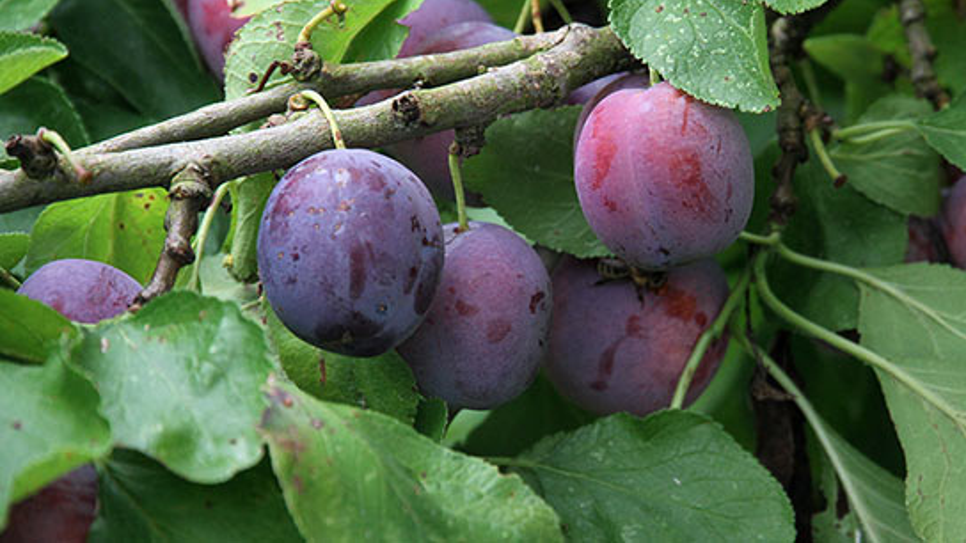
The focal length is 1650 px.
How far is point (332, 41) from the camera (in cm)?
37.5
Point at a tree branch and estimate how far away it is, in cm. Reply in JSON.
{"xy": [332, 87], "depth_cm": 36.4}
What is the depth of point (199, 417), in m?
0.31
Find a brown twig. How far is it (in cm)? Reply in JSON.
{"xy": [917, 31], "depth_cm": 47.9}
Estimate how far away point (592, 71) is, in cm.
38.1
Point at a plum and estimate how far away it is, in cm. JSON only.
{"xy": [350, 251], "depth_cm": 32.5}
